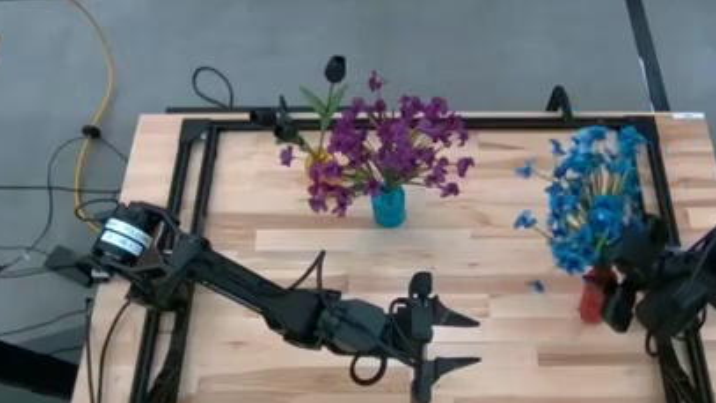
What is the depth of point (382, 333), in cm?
76.4
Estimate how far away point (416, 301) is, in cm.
73.8
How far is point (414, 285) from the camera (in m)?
0.81
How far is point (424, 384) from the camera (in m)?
0.74
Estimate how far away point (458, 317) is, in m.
0.81
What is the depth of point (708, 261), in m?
0.72
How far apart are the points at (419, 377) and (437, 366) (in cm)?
2.9
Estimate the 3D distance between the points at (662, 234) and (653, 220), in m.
0.03
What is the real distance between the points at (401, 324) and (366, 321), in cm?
6.8
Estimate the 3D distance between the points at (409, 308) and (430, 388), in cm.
10.8
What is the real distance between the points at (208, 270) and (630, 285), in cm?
57.4
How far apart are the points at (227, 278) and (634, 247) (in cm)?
53.7
